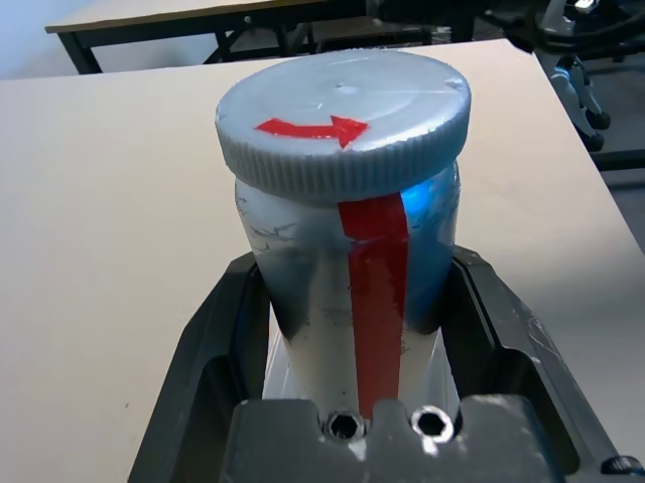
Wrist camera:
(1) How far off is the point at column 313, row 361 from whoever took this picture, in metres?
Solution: 0.123
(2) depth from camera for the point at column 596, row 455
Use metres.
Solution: 0.065
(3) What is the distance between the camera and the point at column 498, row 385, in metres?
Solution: 0.090
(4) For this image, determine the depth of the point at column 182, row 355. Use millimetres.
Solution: 89
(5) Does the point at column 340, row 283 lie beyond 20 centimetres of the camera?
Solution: no
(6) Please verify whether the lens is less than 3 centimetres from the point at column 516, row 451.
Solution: no
